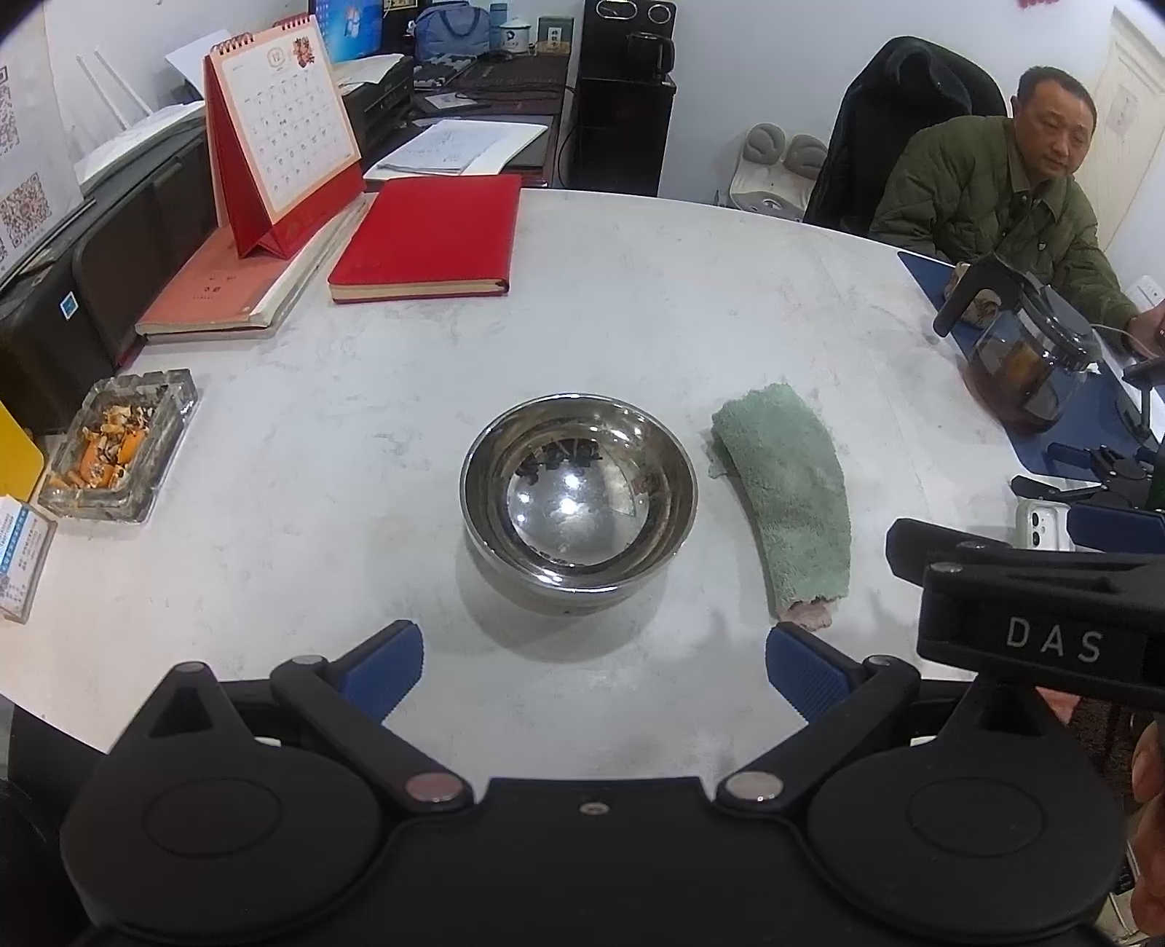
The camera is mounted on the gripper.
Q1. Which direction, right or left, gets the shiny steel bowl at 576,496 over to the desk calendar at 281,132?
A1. left

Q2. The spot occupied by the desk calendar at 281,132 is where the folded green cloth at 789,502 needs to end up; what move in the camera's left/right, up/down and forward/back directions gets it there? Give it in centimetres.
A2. 42.6 cm to the left, 35.7 cm up, 3.7 cm forward

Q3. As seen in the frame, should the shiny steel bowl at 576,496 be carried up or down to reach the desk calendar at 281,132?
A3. up

